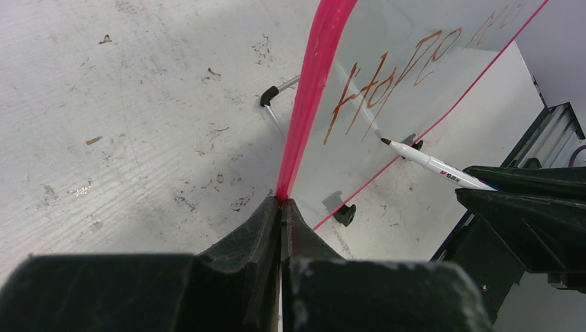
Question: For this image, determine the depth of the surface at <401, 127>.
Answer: 24.4 cm

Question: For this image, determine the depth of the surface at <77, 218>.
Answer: 23.9 cm

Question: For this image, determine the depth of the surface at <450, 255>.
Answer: 43.9 cm

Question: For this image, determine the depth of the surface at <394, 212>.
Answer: 39.4 cm

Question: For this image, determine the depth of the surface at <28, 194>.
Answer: 22.8 cm

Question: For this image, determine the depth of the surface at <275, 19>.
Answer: 34.5 cm

